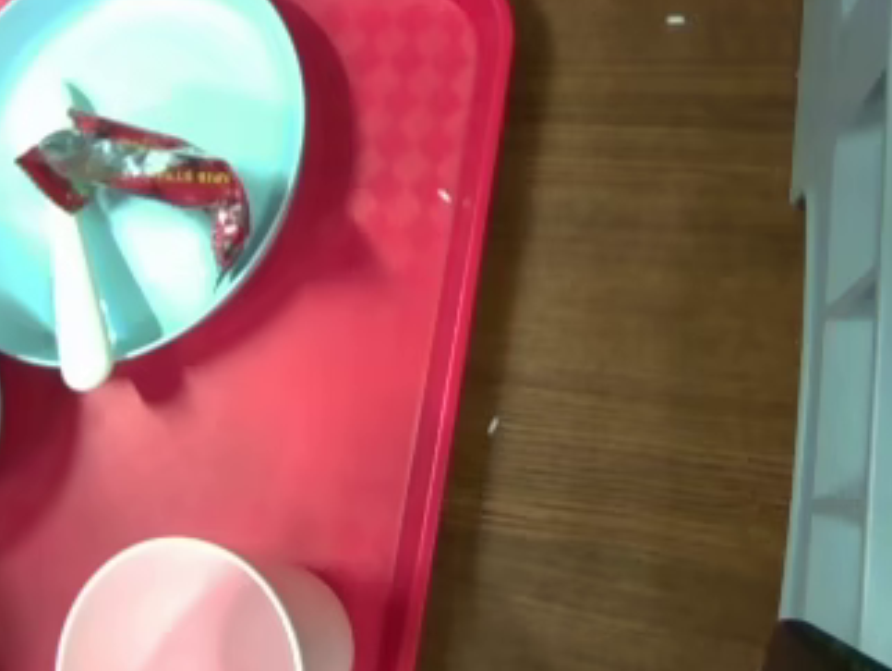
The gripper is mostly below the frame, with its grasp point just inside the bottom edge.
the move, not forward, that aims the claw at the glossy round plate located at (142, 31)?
left by 3.6 inches, then up by 1.0 inches
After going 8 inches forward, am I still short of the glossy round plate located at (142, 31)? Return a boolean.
true
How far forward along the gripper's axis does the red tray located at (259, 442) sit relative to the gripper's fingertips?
8.8 inches
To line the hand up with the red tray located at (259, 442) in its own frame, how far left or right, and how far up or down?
left by 1.3 inches, then down by 4.3 inches
